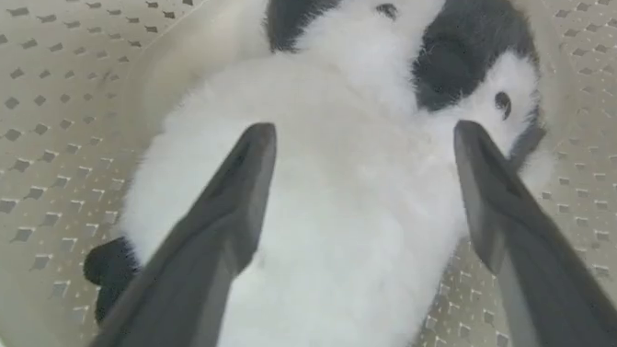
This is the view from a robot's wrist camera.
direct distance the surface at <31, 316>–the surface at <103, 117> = 0.11 metres.
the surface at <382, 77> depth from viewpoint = 0.19 metres.
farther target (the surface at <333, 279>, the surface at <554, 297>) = The surface at <333, 279>.
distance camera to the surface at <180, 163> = 0.19 metres.
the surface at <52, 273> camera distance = 0.20 metres.
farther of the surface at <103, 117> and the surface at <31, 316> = The surface at <103, 117>.
